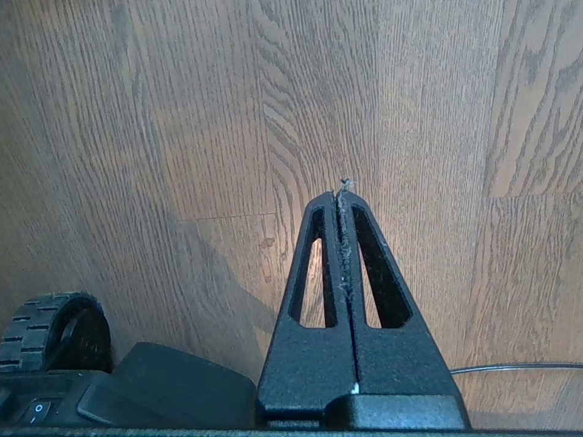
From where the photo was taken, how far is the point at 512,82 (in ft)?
1.336

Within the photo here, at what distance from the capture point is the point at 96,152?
462mm

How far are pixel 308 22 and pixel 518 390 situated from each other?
1.942 ft

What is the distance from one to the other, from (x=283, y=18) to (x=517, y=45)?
0.791 ft

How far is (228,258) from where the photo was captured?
51.0cm

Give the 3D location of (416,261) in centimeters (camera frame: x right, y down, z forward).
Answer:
(16.1, 5.6, 49.6)

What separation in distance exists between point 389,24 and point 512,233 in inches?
11.39

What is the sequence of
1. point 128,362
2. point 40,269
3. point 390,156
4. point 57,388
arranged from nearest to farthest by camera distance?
point 57,388
point 390,156
point 128,362
point 40,269

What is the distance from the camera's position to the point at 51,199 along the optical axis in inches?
19.25

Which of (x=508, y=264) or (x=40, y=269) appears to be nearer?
(x=508, y=264)

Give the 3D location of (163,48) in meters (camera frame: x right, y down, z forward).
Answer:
(-0.133, -0.177, 0.413)

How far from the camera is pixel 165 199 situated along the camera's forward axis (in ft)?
1.583

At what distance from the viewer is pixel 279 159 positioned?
45.5 centimetres

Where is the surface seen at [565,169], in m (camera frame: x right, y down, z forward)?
(0.318, -0.057, 0.442)

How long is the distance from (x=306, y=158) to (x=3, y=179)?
365 millimetres

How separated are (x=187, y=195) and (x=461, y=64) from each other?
340 millimetres

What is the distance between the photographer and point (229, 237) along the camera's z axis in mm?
498

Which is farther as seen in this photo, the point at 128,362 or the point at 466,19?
the point at 128,362

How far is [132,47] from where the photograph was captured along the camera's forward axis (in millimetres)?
414

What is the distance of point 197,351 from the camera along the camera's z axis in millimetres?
576

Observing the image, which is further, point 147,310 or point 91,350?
point 147,310

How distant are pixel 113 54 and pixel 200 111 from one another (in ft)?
0.338

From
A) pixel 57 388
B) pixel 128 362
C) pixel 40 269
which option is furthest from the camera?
pixel 40 269
